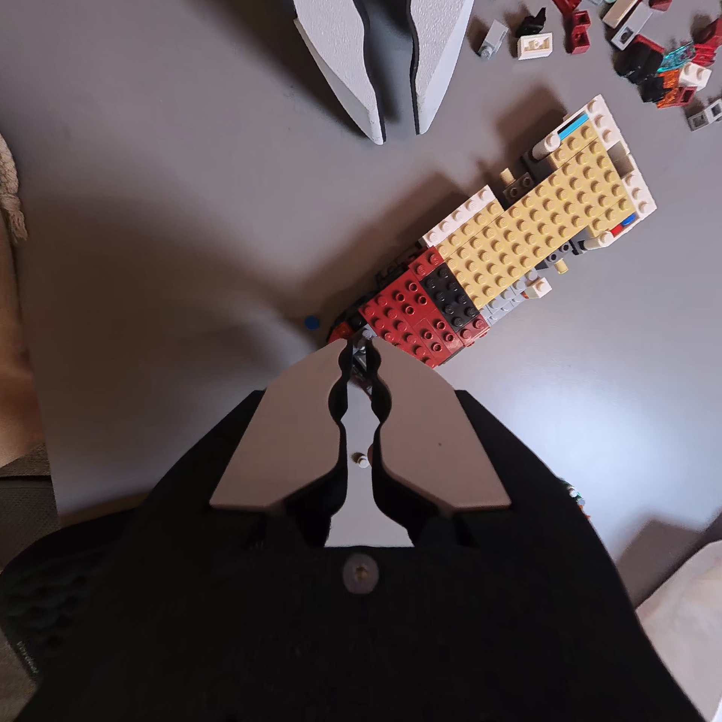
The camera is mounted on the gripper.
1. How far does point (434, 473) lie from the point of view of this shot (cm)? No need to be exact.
7 centimetres
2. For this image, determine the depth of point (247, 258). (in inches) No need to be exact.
7 inches
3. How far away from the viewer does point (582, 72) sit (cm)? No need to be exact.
16 centimetres
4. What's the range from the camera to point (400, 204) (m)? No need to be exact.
0.17 metres
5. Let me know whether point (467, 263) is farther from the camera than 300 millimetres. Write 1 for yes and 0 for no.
0
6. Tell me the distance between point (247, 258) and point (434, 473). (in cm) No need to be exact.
15 centimetres
